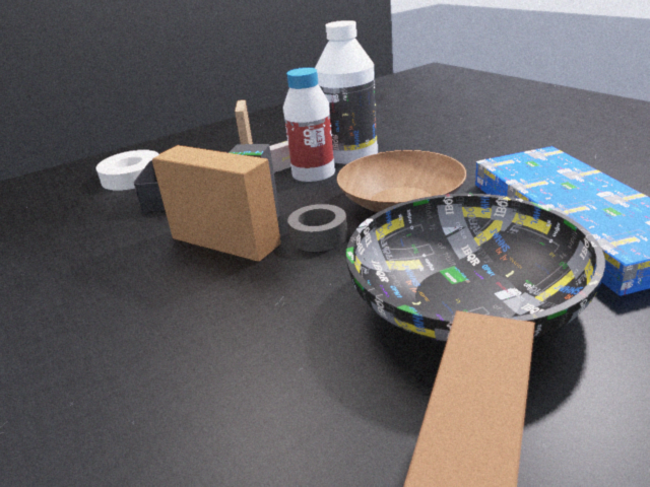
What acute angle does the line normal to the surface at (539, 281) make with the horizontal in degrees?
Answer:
65
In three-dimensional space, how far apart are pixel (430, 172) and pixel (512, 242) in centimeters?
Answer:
14.8
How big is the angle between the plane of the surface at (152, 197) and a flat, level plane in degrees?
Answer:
90
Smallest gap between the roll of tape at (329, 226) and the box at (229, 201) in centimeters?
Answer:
0.9
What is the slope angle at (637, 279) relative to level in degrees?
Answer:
90
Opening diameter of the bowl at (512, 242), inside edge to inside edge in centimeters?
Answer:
15.2
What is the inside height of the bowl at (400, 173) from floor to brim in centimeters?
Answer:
2.7
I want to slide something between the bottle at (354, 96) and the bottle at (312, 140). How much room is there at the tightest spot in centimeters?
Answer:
1.0
